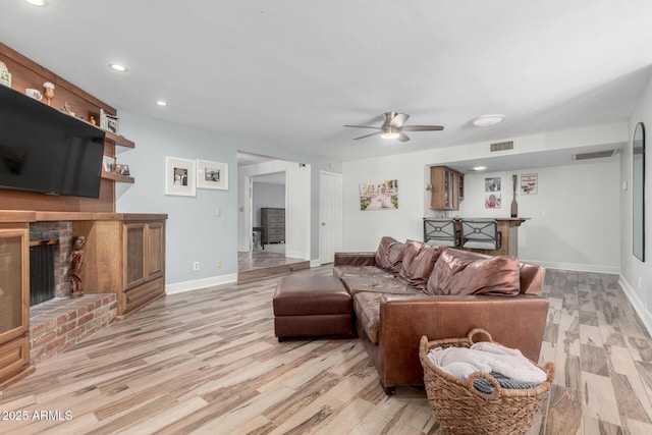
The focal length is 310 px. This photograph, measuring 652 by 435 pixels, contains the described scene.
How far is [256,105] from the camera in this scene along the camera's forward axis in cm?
358

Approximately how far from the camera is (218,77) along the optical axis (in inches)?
113

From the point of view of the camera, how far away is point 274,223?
10281mm

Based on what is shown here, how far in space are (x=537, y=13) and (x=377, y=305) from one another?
2188 mm

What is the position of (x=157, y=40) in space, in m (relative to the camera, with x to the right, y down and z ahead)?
(-1.24, -1.31, 2.27)

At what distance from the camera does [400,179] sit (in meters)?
6.36

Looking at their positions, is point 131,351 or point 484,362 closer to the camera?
point 484,362

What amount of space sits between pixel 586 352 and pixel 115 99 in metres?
5.14

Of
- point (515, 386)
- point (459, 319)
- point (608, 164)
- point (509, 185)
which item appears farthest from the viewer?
point (509, 185)

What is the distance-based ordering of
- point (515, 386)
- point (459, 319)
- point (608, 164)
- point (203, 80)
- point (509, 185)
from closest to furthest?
1. point (515, 386)
2. point (459, 319)
3. point (203, 80)
4. point (608, 164)
5. point (509, 185)

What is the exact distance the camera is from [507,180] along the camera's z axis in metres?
6.85

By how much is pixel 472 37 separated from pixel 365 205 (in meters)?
4.81

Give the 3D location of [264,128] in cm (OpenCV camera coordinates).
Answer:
(-91, -131, 455)

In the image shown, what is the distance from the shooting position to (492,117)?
12.7ft

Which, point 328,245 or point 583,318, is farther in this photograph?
point 328,245

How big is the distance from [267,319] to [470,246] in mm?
3387

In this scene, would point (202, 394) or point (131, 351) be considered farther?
point (131, 351)

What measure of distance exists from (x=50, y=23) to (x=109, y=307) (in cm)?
244

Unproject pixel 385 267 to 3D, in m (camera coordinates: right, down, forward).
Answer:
(0.74, 0.62, 3.83)

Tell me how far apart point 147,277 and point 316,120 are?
2.90 metres

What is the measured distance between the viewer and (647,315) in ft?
9.69

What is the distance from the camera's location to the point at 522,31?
212cm

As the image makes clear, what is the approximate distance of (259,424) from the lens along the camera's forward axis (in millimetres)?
1624
